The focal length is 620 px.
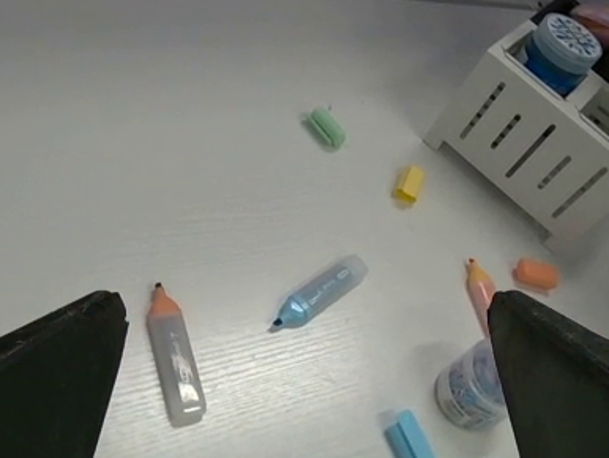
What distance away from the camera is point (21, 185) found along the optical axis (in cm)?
47.1

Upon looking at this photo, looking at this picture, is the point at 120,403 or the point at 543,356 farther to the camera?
the point at 120,403

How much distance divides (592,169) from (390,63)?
0.889 feet

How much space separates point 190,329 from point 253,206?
13.1 cm

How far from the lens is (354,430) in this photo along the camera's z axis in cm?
44.9

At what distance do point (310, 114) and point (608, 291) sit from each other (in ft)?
1.184

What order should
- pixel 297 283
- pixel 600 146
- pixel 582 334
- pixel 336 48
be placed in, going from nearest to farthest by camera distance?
pixel 582 334
pixel 297 283
pixel 600 146
pixel 336 48

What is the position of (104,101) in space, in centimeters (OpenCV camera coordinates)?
(-17.4, -11.1, 54.5)

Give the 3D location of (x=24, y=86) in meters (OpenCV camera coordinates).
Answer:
(-0.234, -0.119, 0.525)

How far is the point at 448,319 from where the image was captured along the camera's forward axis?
537 mm

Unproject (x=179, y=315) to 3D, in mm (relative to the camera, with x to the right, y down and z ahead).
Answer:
(-89, 61, 444)

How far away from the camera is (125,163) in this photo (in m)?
0.514

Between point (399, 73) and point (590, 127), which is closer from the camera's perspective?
point (590, 127)

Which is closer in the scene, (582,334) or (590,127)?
(582,334)

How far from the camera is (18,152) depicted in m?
0.487

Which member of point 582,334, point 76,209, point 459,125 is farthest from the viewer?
point 459,125

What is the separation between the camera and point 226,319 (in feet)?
1.525

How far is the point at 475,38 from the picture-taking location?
0.825 m

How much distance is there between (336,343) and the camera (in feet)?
1.596

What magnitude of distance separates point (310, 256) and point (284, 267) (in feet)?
0.089

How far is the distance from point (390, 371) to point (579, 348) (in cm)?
39.9

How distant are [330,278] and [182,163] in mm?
161

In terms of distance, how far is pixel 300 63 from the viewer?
666 millimetres
